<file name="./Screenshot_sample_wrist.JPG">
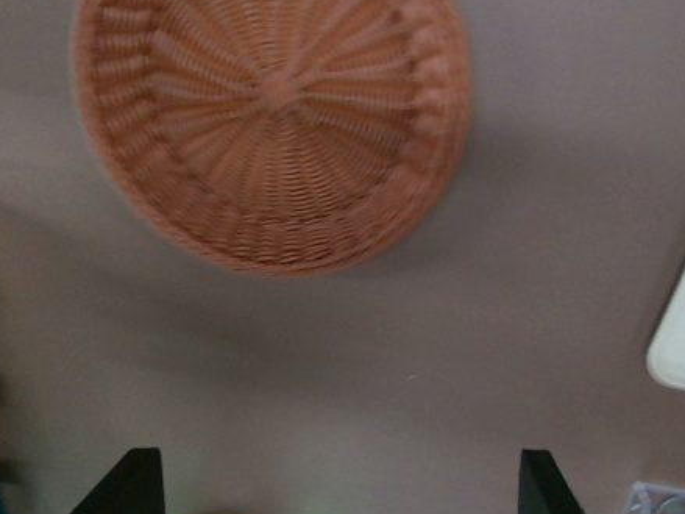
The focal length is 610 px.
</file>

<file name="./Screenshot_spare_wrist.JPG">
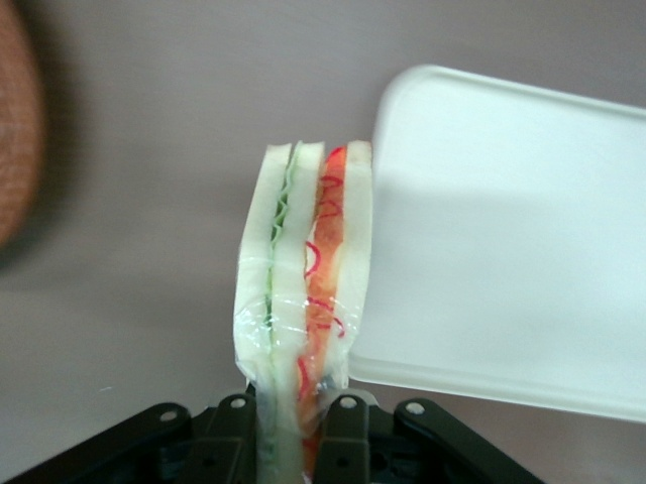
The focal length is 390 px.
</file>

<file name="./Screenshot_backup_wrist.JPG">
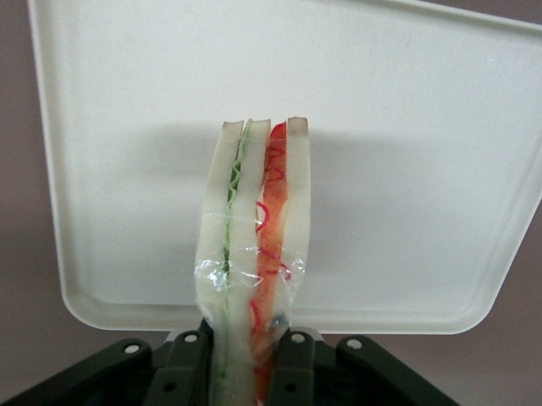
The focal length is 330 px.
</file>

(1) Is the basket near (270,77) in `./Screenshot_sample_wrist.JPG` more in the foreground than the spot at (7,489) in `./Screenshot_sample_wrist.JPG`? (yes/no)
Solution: yes
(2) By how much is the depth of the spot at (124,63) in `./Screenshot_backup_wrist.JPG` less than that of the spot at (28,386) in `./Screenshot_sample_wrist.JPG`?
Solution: 463 millimetres
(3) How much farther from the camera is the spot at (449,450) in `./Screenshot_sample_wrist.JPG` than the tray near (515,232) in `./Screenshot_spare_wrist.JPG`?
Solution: 298 millimetres
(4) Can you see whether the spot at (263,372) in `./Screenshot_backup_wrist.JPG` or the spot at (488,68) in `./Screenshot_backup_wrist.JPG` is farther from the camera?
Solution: the spot at (488,68) in `./Screenshot_backup_wrist.JPG`
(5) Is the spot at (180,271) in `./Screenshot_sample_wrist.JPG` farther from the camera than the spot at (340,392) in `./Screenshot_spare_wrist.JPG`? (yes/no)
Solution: yes
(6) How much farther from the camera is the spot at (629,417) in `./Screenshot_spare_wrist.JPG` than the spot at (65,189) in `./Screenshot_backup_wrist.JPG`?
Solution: 151 millimetres
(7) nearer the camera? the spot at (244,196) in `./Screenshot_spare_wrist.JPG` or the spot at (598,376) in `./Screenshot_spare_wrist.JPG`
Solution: the spot at (244,196) in `./Screenshot_spare_wrist.JPG`
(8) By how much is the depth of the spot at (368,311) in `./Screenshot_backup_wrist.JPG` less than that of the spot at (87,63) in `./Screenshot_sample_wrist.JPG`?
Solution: 153 millimetres
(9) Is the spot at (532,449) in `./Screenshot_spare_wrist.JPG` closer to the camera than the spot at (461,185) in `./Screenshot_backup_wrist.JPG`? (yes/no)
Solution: no
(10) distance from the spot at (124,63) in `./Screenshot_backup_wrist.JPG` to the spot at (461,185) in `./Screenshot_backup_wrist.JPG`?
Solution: 267 millimetres
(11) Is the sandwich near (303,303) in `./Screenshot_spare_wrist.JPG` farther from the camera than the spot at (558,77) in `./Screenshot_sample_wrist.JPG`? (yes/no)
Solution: no
